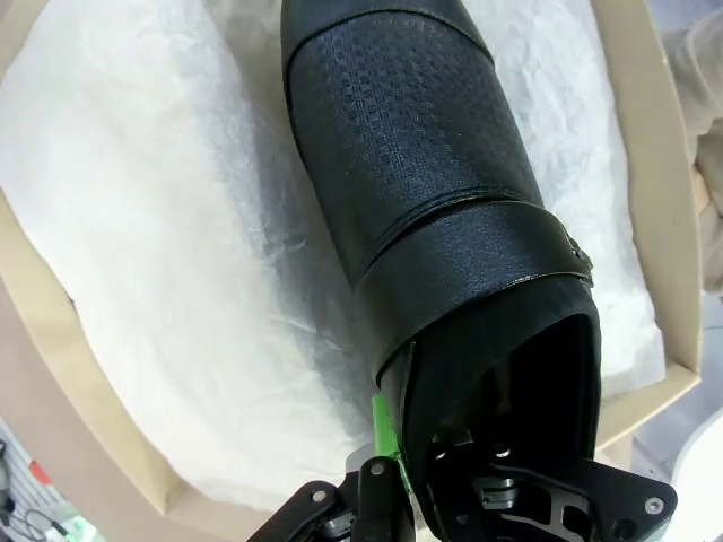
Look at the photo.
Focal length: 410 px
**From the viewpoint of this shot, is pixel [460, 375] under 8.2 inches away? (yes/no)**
yes

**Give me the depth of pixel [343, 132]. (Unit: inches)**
That's 4.3 inches.

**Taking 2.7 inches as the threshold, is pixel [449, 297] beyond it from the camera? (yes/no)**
yes

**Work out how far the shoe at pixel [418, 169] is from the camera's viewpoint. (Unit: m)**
It's about 0.100 meters away.

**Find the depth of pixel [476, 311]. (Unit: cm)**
The depth is 8.8 centimeters.

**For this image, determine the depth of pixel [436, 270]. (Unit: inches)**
I'd estimate 3.7 inches.

